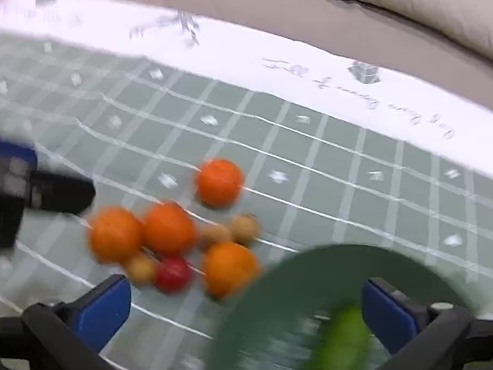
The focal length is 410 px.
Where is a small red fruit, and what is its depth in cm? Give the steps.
Position in the image: (173, 273)
Endpoints: (154, 275), (191, 275)
Apparent size = 191 − 154 = 37 px
True size ≈ 2.8 cm
Distance = focal length × true size / apparent size = 410 × 2.8 / 37 = 31.0 cm
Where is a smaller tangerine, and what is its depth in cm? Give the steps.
Position in the image: (219, 178)
Endpoints: (209, 206), (227, 159)
Apparent size = √((227 − 209)² + (206 − 159)²) = 50 px
True size ≈ 4.3 cm
Distance = focal length × true size / apparent size = 410 × 4.3 / 50 = 35.3 cm
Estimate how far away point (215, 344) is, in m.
0.21
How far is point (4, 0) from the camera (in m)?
0.61
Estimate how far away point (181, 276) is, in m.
0.29
